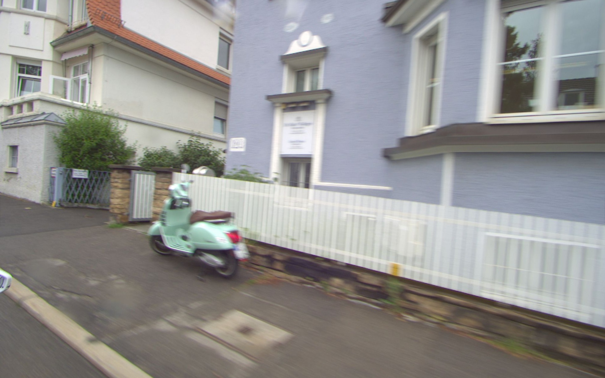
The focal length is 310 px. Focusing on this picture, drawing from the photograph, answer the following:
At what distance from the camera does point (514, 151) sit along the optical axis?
12.6ft

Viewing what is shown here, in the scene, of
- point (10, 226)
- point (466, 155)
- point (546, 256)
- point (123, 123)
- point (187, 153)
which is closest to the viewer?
point (546, 256)

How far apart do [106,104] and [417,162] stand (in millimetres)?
10920

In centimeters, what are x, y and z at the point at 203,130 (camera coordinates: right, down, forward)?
(-469, -303, 1456)

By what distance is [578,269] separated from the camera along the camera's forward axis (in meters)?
3.53

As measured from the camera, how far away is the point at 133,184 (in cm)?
695

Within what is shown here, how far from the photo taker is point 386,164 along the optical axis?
18.7 feet

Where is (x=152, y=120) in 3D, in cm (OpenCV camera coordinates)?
(-604, -295, 1237)

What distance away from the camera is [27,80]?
39.1 ft

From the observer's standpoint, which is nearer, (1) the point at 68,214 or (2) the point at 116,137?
(1) the point at 68,214

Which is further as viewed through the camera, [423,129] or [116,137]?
[116,137]

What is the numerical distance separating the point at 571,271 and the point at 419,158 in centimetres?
240

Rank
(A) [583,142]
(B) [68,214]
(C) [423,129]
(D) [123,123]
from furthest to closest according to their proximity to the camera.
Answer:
(D) [123,123] > (B) [68,214] > (C) [423,129] > (A) [583,142]

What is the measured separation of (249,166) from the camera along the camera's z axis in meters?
7.48

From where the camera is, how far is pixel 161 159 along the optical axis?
11440 mm

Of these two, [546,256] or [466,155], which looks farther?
[466,155]

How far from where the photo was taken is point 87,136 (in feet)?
29.8

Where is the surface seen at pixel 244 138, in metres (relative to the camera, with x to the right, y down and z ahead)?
(-1.44, -1.37, 7.55)

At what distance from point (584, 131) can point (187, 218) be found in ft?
17.3

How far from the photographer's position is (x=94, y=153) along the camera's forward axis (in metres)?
9.40

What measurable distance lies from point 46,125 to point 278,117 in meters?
6.95

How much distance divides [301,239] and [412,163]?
7.07ft

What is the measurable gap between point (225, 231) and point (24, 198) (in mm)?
9192
